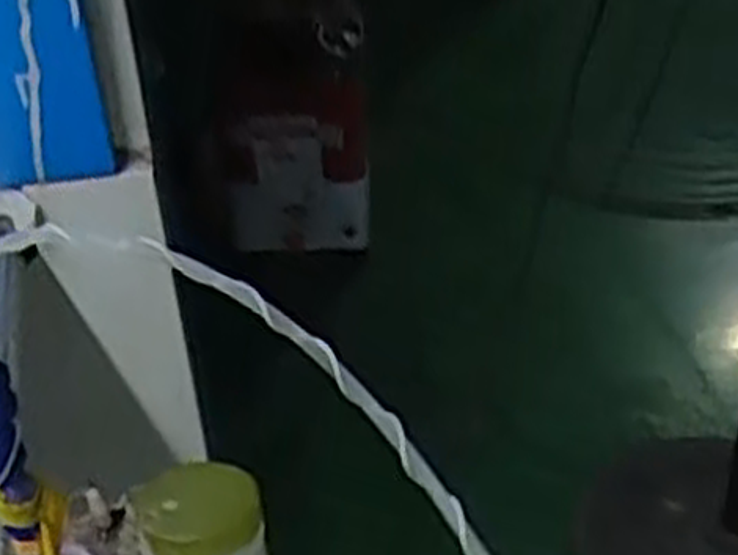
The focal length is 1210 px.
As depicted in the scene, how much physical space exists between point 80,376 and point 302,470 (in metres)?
0.311

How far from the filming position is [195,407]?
1.142 meters

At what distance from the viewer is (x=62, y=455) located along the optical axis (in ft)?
3.741

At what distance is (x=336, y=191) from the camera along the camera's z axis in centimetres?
215.0

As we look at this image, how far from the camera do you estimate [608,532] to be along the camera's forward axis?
1579 mm

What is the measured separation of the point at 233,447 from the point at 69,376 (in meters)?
0.260

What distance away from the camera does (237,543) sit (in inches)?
28.40

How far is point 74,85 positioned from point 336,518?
61.6cm

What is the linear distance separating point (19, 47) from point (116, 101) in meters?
0.097

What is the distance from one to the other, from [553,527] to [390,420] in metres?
1.097

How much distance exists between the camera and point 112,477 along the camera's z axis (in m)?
1.157

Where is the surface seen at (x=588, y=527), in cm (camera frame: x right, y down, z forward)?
(29.5, 33.6, 158.4)

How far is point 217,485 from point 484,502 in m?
0.868

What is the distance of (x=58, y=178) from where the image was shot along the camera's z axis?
3.262 feet

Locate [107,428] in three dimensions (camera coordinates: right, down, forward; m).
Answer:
(-0.240, 0.142, 1.137)

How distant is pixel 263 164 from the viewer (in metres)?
2.196

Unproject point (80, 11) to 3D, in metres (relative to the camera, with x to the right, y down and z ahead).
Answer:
(-0.215, -0.198, 0.950)

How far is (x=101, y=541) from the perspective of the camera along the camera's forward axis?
771 mm
